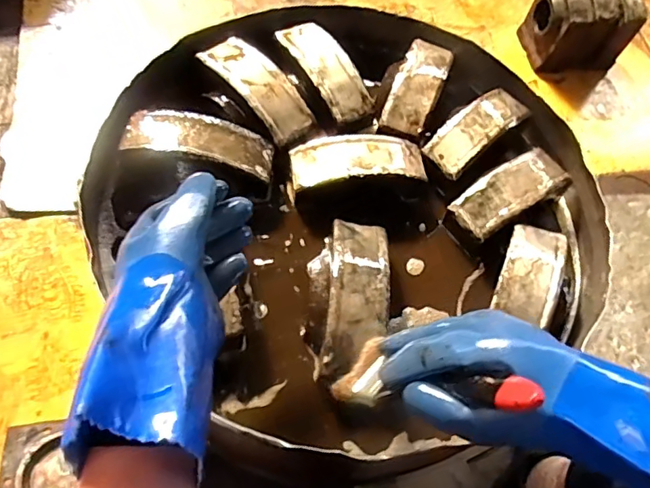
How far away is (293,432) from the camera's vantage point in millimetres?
519

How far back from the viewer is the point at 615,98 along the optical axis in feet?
4.15

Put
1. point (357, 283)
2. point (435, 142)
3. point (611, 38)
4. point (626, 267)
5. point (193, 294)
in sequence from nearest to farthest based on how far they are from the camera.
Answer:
point (193, 294)
point (357, 283)
point (435, 142)
point (626, 267)
point (611, 38)

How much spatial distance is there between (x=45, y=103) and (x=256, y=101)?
70.8 cm

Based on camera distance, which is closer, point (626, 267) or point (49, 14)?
point (626, 267)

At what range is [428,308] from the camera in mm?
595

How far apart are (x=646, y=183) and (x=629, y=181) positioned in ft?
0.12

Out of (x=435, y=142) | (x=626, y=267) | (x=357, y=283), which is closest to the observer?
(x=357, y=283)

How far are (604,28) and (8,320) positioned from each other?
1364mm

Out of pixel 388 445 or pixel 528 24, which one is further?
pixel 528 24

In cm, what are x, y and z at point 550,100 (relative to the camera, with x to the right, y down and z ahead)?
(55.0, -34.9, 126.2)

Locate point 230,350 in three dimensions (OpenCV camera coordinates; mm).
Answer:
(-97, 110, 549)

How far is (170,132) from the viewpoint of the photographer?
1.958 feet

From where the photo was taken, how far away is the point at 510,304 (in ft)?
1.79

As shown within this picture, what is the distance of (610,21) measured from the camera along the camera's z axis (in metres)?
1.19

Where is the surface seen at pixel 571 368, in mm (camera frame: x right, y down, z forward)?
(169, 85, 353)

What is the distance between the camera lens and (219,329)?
14.76 inches

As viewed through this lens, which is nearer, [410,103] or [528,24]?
[410,103]

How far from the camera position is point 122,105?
60.9 centimetres

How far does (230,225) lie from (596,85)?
1.21 meters

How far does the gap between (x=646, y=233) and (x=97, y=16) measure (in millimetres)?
1312

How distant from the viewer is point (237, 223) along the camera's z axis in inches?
18.78

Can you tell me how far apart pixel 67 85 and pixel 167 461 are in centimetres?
107.5
